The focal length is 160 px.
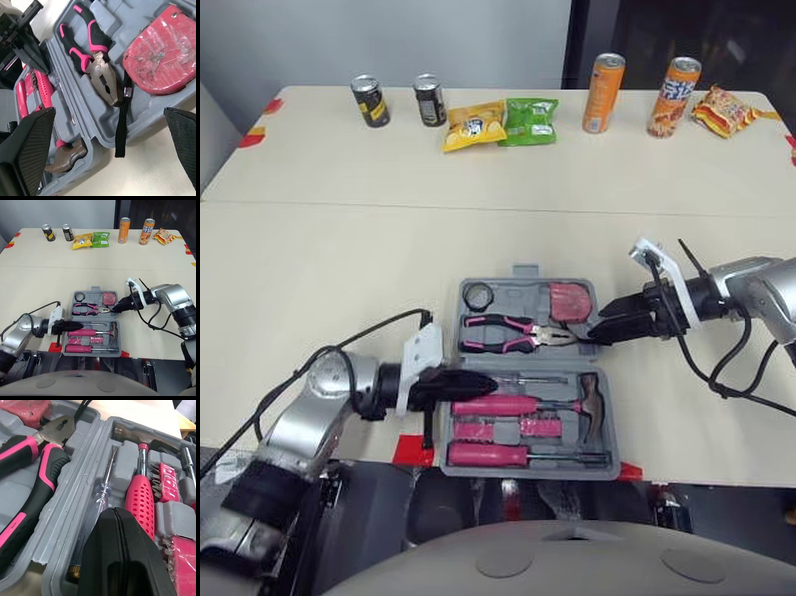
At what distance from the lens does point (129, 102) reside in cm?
13.6

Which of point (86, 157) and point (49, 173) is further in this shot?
point (49, 173)

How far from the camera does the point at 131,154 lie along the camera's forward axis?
0.132m

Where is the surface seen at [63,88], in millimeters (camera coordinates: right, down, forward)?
(-42, -12, 191)

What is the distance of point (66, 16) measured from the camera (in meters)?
0.220

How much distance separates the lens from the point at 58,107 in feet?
0.636

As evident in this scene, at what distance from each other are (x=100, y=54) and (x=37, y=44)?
141 mm

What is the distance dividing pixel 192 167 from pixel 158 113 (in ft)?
0.147

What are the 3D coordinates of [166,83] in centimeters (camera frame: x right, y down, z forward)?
(4.5, -1.0, 10.6)

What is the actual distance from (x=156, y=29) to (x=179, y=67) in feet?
0.117

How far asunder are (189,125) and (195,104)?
1.51 inches

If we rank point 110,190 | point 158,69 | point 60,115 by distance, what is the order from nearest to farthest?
point 158,69 < point 110,190 < point 60,115

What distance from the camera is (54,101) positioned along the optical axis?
0.201 meters

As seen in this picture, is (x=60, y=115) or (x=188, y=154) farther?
(x=60, y=115)

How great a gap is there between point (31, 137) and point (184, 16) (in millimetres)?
120

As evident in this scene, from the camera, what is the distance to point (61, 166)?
0.539 feet

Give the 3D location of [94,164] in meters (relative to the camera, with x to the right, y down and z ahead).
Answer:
(-0.003, 0.061, 0.145)

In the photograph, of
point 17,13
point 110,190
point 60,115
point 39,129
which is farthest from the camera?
point 17,13

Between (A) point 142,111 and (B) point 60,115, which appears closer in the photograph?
(A) point 142,111

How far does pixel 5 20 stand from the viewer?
214 mm

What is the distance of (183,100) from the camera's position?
0.344 feet

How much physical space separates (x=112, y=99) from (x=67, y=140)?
2.87 inches

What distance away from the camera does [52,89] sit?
8.57 inches
